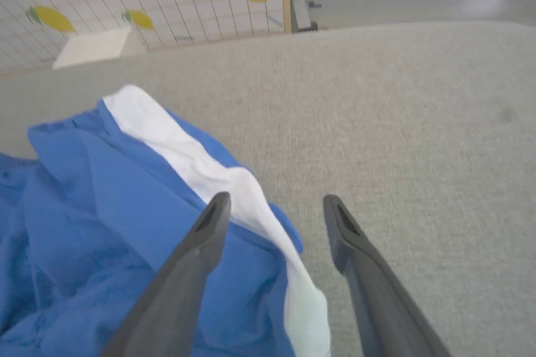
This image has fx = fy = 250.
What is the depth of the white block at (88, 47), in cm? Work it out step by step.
True size ≈ 23.8 cm
Edge pixels: (59, 53), (139, 39)
Size in the image = √((139 − 59)² + (53 − 39)²) = 81 px
Depth = focal length × true size / size in the image = 250 × 23.8 / 81 = 73.5 cm
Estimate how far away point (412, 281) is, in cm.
14.3
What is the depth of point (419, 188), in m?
0.169
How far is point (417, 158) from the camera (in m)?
0.180
